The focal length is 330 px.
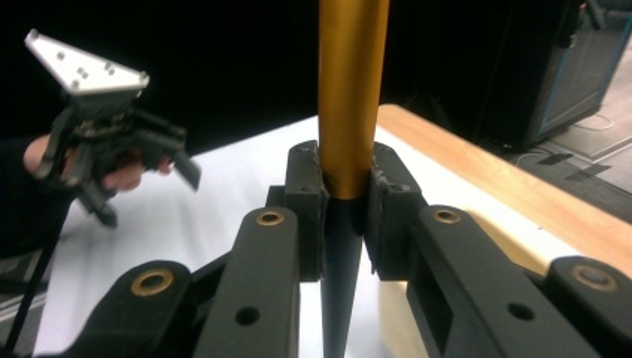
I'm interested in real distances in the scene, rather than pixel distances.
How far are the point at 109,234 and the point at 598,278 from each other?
1.593ft

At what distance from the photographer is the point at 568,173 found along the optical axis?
1.41 metres

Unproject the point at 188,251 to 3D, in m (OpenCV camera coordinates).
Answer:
(-0.149, 0.085, 0.379)

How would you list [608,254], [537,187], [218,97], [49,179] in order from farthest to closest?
[218,97]
[537,187]
[608,254]
[49,179]

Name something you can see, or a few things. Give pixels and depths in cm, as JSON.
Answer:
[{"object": "handle", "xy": [351, 90], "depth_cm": 7.9}]

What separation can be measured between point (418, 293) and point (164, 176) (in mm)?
508

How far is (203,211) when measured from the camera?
43.4 centimetres

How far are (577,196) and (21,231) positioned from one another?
5.515 ft

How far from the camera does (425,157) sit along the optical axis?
18.66 inches

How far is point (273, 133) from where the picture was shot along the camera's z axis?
22.82 inches

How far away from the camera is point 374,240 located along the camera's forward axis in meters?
0.09

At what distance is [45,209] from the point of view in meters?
0.36

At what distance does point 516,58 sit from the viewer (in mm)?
1236

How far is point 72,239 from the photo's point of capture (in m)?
0.42

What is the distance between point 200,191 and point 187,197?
0.066 feet

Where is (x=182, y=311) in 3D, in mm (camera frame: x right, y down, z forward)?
(-23, 23, 55)

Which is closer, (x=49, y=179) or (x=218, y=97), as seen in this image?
(x=49, y=179)

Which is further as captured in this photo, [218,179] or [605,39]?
[605,39]
